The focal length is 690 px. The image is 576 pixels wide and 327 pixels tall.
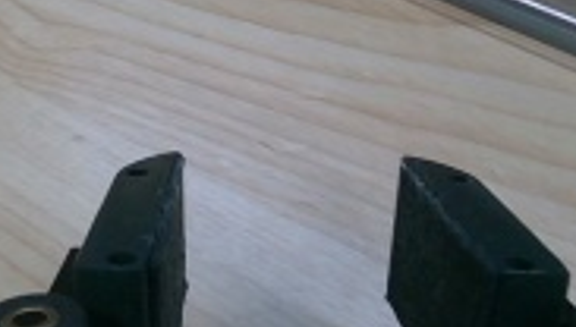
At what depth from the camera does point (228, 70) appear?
155 millimetres

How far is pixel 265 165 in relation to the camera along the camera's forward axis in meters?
0.142

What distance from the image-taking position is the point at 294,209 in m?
0.136

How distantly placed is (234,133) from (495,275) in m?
0.081

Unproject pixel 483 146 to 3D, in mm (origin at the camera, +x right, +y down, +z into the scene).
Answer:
(41, -3, 148)

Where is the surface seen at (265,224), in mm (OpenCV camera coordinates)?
(-5, 12, 134)

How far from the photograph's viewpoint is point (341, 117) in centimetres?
15.0

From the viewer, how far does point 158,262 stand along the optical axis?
3.12 inches

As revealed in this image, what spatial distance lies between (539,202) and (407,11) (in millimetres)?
57

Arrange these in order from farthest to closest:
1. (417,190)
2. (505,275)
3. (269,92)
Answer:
(269,92) > (417,190) > (505,275)

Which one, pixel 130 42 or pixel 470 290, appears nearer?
pixel 470 290

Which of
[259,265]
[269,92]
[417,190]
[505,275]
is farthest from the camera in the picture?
[269,92]

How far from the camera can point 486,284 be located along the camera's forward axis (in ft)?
0.244

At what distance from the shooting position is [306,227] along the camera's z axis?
0.134 m

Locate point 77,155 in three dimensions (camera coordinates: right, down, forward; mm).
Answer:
(-44, -2, 140)

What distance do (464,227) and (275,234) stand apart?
2.21 inches

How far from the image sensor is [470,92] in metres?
0.156

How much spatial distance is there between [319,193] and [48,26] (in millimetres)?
76

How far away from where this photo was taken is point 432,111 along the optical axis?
0.152 meters

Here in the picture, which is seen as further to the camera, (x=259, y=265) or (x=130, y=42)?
(x=130, y=42)

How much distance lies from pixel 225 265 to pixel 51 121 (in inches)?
2.00
